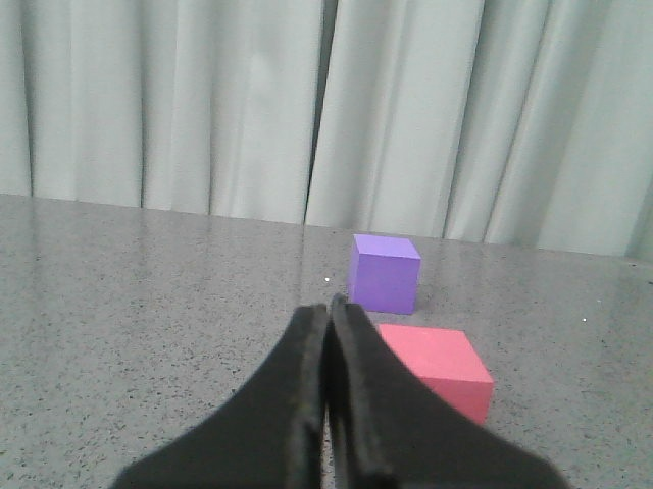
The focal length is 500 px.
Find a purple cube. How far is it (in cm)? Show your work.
Position in the image: (384, 267)
Edge pixels: (379, 311), (388, 237)
Apparent size = sqrt((388 - 379)**2 + (311 - 237)**2) = 75 px
True size ~ 7.7 cm
Distance = focal length * true size / apparent size = 500 * 7.7 / 75 = 51.3 cm
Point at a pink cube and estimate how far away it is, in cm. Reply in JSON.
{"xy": [441, 357], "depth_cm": 31.1}
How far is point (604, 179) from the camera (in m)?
0.744
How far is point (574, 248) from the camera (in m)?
0.778
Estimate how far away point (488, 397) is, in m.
0.294
